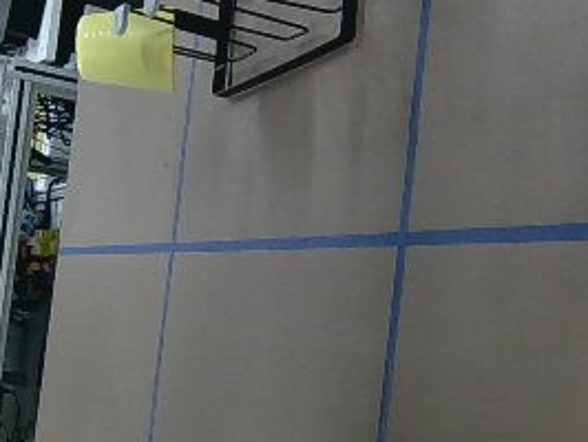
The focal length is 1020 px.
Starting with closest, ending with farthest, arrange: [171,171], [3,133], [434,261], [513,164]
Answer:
[513,164], [434,261], [171,171], [3,133]

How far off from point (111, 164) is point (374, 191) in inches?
23.40

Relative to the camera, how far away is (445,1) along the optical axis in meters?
0.717

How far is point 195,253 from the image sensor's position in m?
1.020

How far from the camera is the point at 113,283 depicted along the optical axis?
1209mm

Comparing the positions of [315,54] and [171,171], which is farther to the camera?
[171,171]

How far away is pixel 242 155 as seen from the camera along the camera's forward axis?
955 mm

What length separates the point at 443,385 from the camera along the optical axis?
0.658 meters

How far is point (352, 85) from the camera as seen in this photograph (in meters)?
0.807

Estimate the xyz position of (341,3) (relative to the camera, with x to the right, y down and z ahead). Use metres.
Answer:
(0.038, -0.175, 0.831)

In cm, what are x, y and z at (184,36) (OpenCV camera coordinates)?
(-11.9, -20.0, 111.2)

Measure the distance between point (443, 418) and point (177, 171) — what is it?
1.705ft

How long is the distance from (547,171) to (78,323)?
0.833 meters

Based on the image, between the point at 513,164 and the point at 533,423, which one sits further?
the point at 513,164

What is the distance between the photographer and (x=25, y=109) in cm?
198.1

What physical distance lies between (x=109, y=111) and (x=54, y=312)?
29.2cm

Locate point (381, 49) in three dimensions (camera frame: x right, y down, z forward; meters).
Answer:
(0.065, -0.128, 0.777)

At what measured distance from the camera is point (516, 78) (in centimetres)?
64.2

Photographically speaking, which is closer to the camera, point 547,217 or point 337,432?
point 547,217

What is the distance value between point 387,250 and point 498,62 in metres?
0.156

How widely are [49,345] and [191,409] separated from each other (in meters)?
0.469

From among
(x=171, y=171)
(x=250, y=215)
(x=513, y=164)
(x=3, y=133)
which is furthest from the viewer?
(x=3, y=133)

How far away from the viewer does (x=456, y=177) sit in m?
0.678
